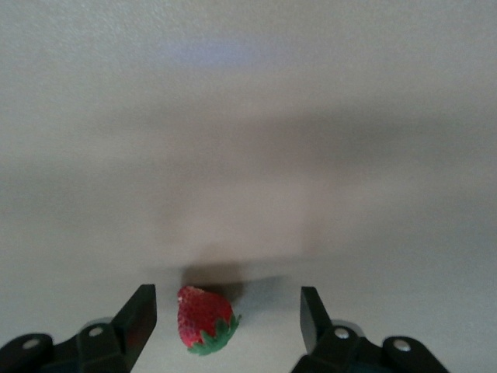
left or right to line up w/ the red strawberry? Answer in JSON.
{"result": "left"}
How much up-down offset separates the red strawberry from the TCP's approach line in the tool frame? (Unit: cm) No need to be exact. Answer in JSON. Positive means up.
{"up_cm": -1}
